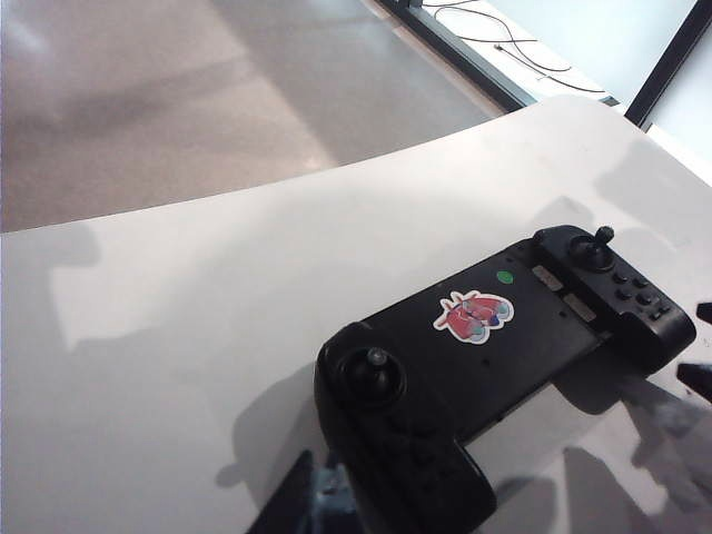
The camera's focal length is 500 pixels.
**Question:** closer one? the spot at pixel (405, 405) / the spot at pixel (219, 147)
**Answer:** spot at pixel (405, 405)

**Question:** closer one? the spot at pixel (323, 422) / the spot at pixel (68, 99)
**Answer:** spot at pixel (323, 422)

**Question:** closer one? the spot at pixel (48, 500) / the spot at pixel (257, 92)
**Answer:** spot at pixel (48, 500)

